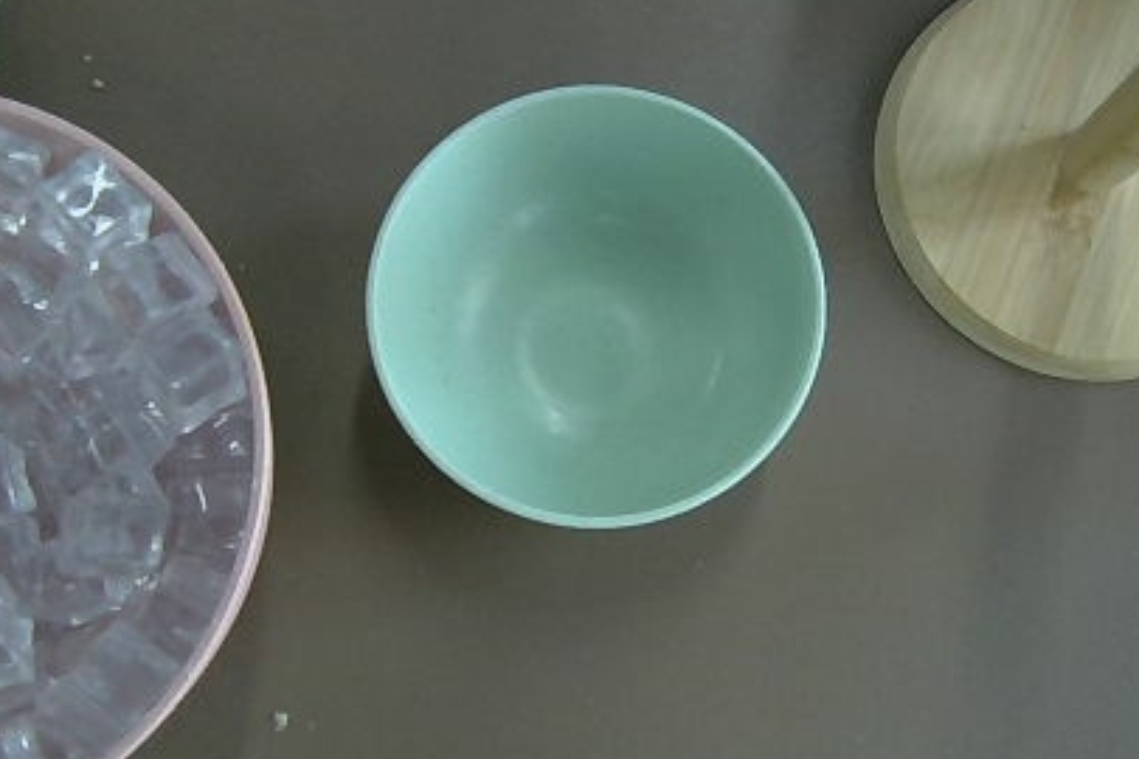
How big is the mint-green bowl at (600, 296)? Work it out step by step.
Real span ≈ 13.4 cm
Opposite edges: (367, 307), (822, 307)
Apparent span = 822 - 367 = 455 px
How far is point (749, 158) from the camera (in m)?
0.394
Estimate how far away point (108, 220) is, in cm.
33.9
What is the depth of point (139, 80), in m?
0.442
